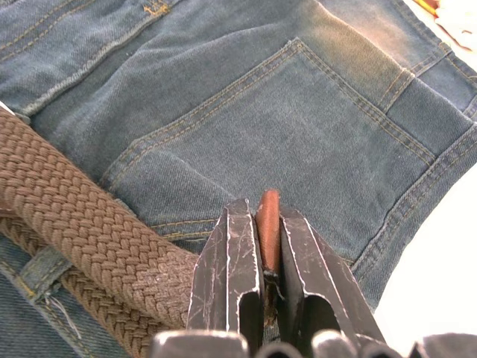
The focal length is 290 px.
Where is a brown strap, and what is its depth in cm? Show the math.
Position in the image: (139, 268)
Opposite edges: (63, 254), (108, 195)
Span in the image = √((108 − 63)² + (254 − 195)²) = 74 px
Physical span ≈ 2.9 cm
Depth = focal length × physical span / span in the image = 290 × 2.9 / 74 = 11.4 cm
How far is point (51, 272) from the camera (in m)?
0.116
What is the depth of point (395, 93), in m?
0.228
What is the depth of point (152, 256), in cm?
11.8
